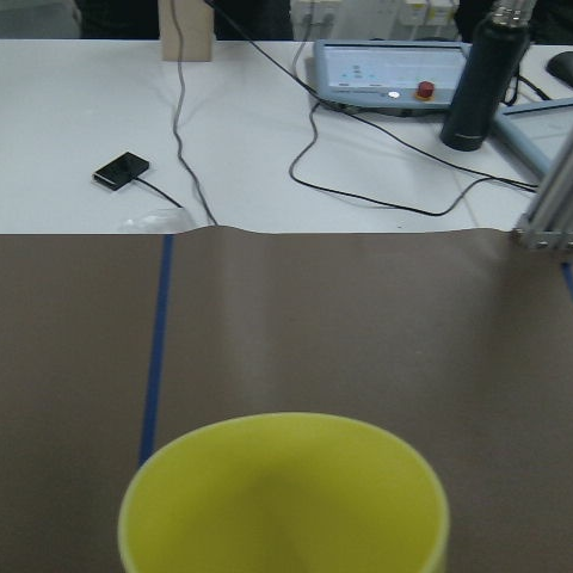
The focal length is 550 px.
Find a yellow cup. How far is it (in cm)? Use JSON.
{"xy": [202, 519], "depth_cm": 16.8}
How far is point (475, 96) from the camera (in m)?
0.693
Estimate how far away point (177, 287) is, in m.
0.495
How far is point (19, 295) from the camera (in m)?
0.471
